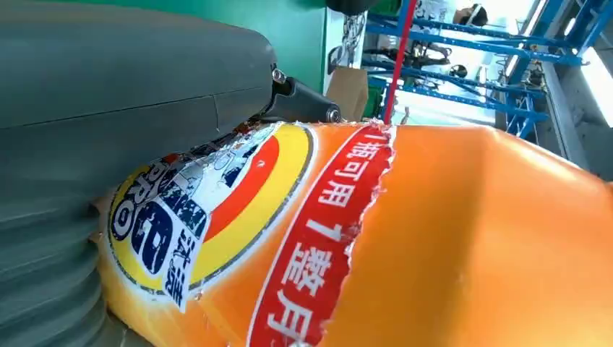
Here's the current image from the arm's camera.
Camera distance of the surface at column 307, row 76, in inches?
roughly 30.0 inches

